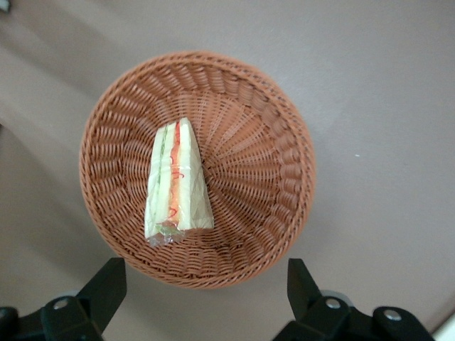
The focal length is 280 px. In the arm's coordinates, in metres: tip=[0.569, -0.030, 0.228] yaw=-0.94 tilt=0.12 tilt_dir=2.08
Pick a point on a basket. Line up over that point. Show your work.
Basket: at (274, 149)
Going straight down, the gripper lands at: (237, 189)
Error right in the picture ≈ 0.048 m
Error up in the picture ≈ 0.053 m
Picture right, in the arm's axes = (cos(yaw), sin(yaw)) = (cos(-0.94), sin(-0.94)) = (0.590, -0.808)
Picture up, in the arm's axes = (-sin(yaw), cos(yaw)) = (0.808, 0.590)
Move = error right × picture right + error up × picture up = 0.048 × (0.590, -0.808) + 0.053 × (0.808, 0.590) = (0.071, -0.008) m
Target = tip + move = (0.569, -0.030) + (0.071, -0.008) = (0.640, -0.038) m
Distance to move = √(0.071² + (-0.008)²) = 0.071 m
Lined up before moving (within 0.02 m)? 0.071 ≥ 0.02, so no
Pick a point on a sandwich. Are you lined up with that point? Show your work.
Sandwich: at (176, 182)
Going straight down, the gripper lands at: (237, 189)
Error right in the picture ≈ -0.060 m
Error up in the picture ≈ 0.024 m
Picture right, in the arm's axes = (cos(yaw), sin(yaw)) = (cos(-0.94), sin(-0.94)) = (0.590, -0.808)
Picture up, in the arm's axes = (-sin(yaw), cos(yaw)) = (0.808, 0.590)
Move = error right × picture right + error up × picture up = -0.060 × (0.590, -0.808) + 0.024 × (0.808, 0.590) = (-0.016, 0.063) m
Target = tip + move = (0.569, -0.030) + (-0.016, 0.063) = (0.553, 0.033) m
Distance to move = √((-0.016)² + 0.063²) = 0.065 m
Lined up (within 0.02 m)? 0.065 ≥ 0.02, so no
